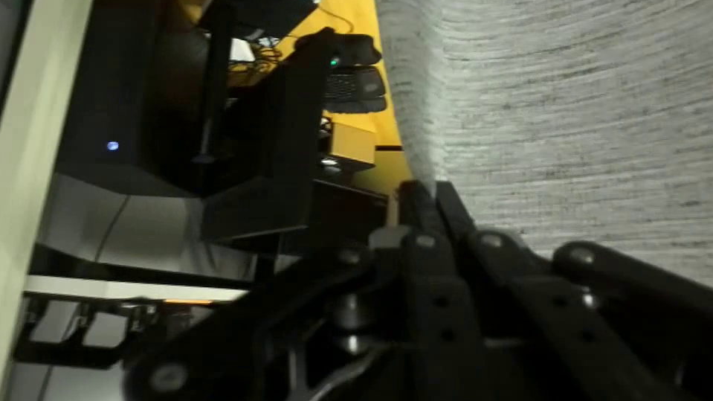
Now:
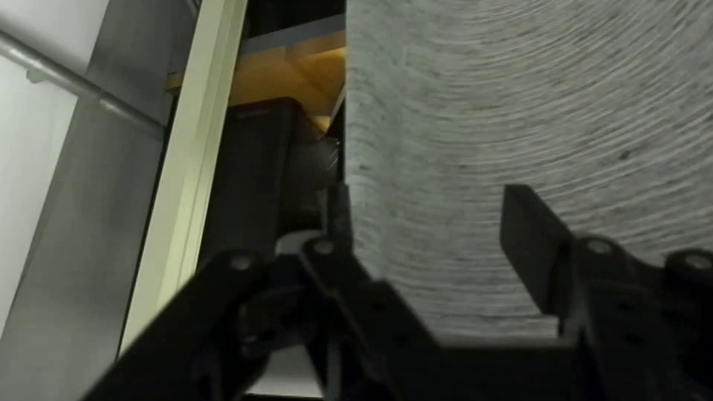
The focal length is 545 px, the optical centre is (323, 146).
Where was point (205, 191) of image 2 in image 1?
[71, 67]
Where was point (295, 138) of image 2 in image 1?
[165, 25]
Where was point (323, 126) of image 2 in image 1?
[193, 16]
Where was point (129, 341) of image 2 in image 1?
out of view
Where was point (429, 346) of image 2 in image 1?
on the gripper
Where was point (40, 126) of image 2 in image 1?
out of view
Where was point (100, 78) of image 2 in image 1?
out of view
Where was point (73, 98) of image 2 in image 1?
out of view
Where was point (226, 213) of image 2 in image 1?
[90, 94]
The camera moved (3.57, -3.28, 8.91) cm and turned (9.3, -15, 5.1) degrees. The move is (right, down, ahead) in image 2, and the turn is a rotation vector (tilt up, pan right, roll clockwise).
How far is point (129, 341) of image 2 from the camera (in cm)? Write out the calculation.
In image 1: out of view, so can't triangulate
Depth ≈ 100.2 cm
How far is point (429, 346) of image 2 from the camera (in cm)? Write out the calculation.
In image 1: it moves with the camera, so can't triangulate
Depth ≈ 8.6 cm
